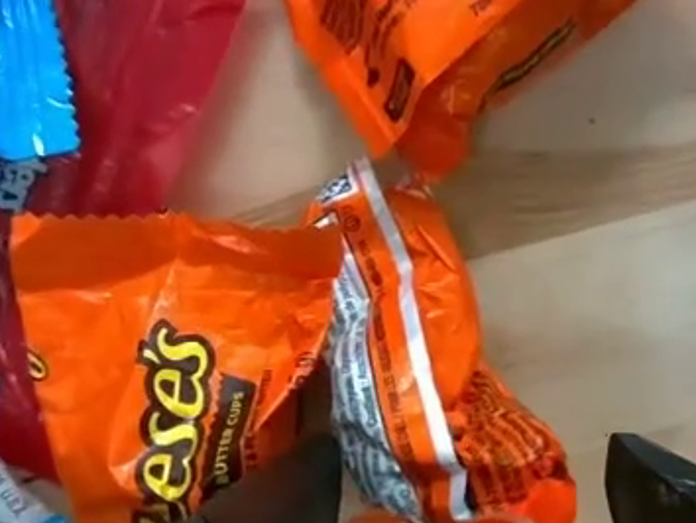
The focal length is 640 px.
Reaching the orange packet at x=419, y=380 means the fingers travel 0.4 inches left, 0.8 inches up and 0.3 inches back.
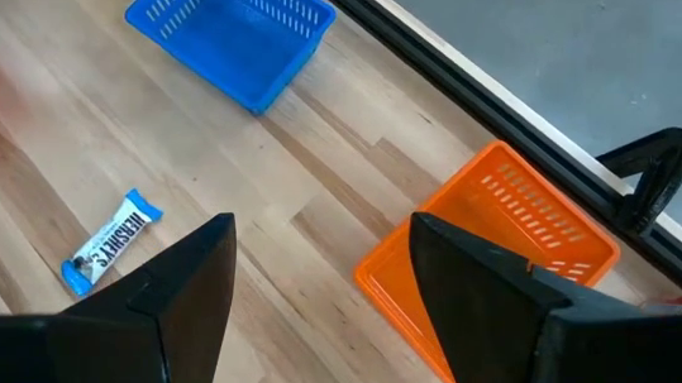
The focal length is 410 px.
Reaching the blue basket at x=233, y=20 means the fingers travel 2.7 inches left, 1.6 inches up and 13.3 inches forward.
